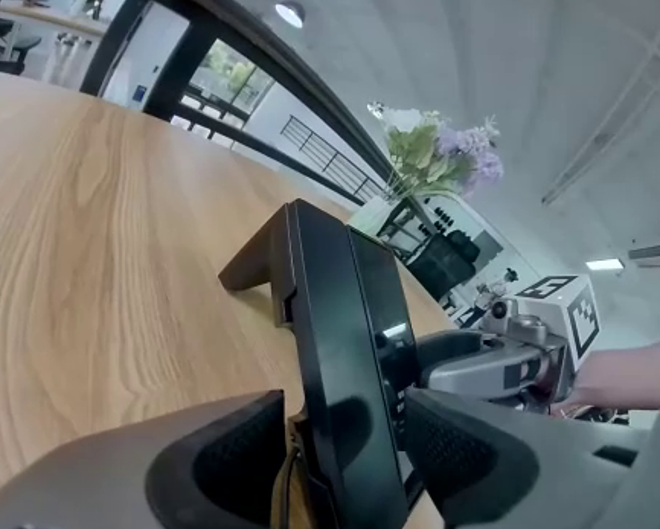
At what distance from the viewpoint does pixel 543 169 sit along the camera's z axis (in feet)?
9.796

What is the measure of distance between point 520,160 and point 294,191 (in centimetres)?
495.1

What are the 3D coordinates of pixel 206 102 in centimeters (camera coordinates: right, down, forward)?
(-268.6, -348.9, 417.4)

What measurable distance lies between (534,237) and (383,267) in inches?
219.17

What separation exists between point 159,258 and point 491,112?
4.788 meters

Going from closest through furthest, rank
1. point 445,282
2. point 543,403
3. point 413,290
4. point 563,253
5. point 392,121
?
point 543,403 → point 392,121 → point 413,290 → point 445,282 → point 563,253

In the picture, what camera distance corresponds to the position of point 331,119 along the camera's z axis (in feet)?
2.143

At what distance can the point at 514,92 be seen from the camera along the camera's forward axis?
2279 millimetres

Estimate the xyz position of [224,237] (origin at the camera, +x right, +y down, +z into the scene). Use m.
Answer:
(-0.110, -0.029, 0.231)

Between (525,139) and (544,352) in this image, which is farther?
(525,139)

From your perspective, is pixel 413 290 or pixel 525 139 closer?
pixel 413 290

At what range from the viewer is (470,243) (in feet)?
6.178

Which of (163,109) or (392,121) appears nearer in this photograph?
(392,121)

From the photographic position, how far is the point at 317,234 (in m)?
0.126

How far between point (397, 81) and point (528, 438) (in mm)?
6015

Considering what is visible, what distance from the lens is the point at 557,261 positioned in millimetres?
3493

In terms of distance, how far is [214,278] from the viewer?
0.592ft

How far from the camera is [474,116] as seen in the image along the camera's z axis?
3446 mm

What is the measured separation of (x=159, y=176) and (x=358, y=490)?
0.330 metres

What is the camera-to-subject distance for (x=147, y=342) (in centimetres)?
10.8

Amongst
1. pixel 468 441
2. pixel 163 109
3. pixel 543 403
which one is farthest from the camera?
pixel 163 109

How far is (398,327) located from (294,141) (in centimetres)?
655.0

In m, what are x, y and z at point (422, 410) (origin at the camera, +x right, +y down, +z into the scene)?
(0.033, 0.053, 0.070)
